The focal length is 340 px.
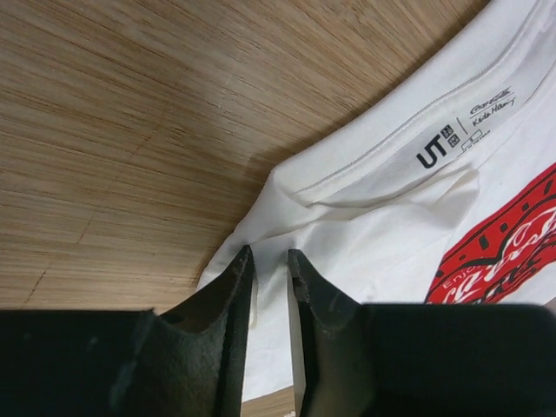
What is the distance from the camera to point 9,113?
3.23 inches

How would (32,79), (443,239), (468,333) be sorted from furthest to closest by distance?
(443,239) → (32,79) → (468,333)

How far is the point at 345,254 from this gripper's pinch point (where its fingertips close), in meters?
0.04

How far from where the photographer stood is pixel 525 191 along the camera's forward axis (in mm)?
245

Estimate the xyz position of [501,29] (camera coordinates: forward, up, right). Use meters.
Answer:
(0.130, 0.069, 0.086)

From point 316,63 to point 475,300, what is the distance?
1.193ft

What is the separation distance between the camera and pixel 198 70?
3.75 inches

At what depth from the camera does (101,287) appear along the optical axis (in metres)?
0.13

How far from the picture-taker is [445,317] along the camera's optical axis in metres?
0.03

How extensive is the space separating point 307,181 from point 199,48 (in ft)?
0.21

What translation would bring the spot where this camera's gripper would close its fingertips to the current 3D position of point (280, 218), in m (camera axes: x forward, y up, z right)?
(-0.007, 0.015, 0.004)

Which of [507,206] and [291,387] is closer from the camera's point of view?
[507,206]

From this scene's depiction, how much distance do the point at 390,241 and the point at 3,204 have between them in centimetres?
15.7

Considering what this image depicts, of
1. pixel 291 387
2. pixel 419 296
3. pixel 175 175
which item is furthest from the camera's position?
pixel 291 387

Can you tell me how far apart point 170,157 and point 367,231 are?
0.10 meters

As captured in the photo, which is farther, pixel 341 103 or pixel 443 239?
pixel 443 239

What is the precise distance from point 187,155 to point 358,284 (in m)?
0.13

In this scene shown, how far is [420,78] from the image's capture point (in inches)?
5.18

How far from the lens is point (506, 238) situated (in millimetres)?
292

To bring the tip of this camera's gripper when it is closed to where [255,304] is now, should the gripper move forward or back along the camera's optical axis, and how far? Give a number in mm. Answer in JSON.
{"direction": "forward", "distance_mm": 23}

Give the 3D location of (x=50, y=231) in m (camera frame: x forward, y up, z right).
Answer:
(0.106, -0.007, -0.072)

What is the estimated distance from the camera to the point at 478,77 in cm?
14.1

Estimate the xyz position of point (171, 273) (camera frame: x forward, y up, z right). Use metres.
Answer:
(0.141, -0.026, -0.045)

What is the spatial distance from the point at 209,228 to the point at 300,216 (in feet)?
0.13

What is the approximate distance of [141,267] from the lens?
0.433ft

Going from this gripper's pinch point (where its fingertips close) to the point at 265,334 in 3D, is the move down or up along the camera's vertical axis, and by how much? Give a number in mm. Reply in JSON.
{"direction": "down", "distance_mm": 53}

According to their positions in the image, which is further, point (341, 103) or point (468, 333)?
point (341, 103)
